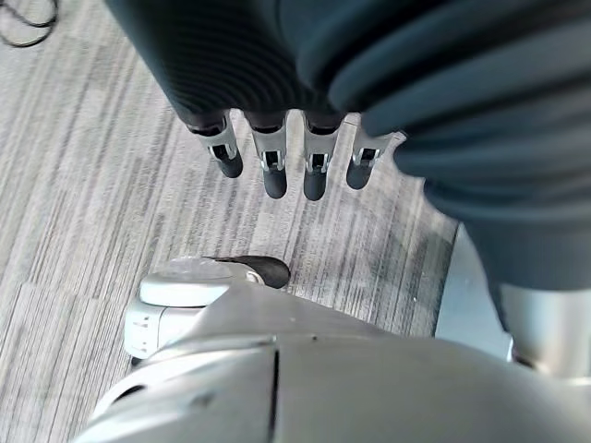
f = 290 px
Please determine whether point <238, 283> is closer to the camera than point <217, 89>.
no
Distance from point <37, 277> to point <217, 89>?
63.4 centimeters
Given point <49, 200> and point <194, 425>, return the one closer to the camera.
point <194, 425>
Which object lies further away from the lens, point <565, 311> or point <37, 277>?
point <37, 277>
How far away from the viewer does point <496, 273> sit?
6.2 centimeters
